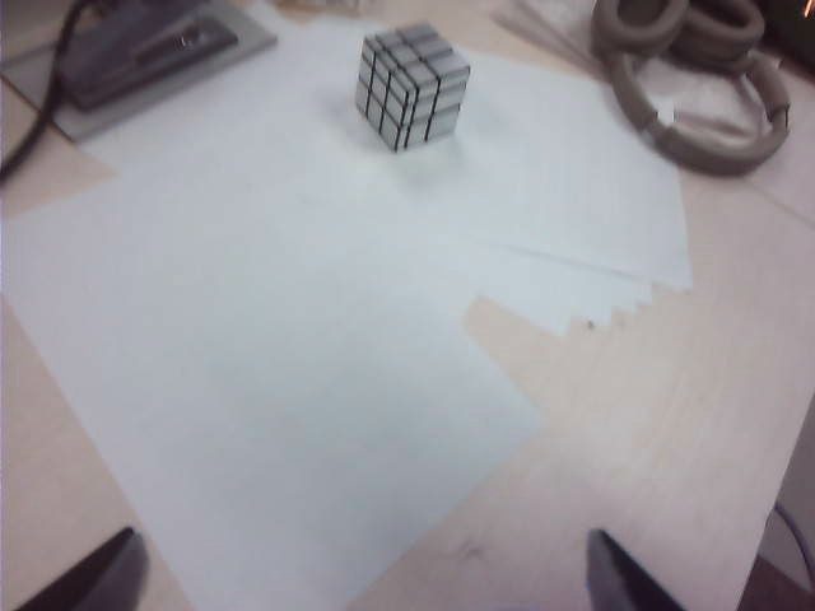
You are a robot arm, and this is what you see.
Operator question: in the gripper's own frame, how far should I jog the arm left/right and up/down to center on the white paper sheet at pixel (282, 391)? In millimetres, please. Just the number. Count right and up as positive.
(-72, -126)
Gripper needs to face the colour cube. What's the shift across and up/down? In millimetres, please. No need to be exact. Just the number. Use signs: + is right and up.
(1, 19)
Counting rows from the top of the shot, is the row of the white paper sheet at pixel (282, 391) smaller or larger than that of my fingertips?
smaller
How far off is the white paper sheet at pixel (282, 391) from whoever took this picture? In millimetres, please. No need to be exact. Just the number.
334
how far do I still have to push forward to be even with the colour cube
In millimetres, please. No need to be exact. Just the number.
357
